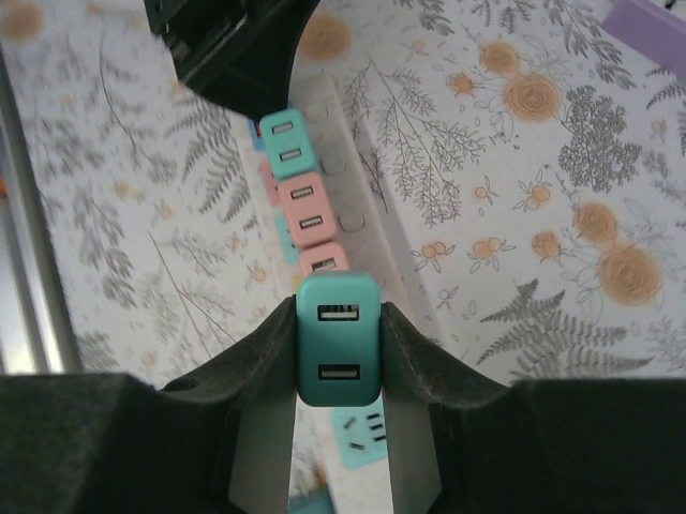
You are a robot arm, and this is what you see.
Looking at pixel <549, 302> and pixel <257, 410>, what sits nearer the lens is pixel <257, 410>.
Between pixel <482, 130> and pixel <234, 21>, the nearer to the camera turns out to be pixel <234, 21>.
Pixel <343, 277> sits 12.7 cm from the camera.
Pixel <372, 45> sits 33.9 cm from the camera.
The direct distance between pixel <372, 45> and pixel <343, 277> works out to 27.7 cm.
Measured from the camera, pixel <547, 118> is 31.5 cm away.
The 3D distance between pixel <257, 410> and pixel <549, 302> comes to 26.4 cm.
